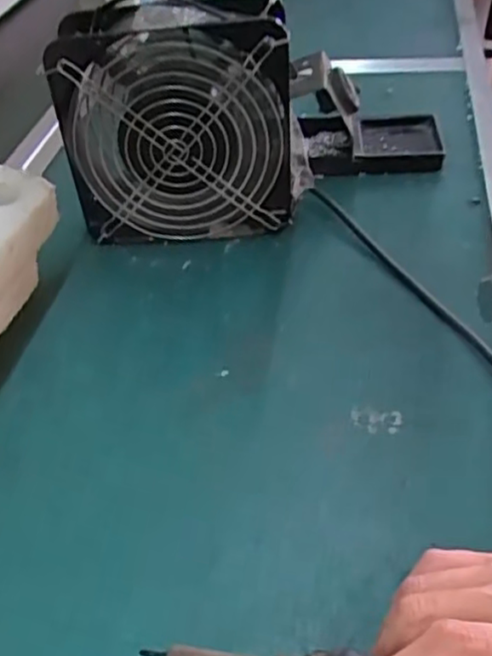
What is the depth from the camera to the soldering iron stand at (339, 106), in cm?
53.8
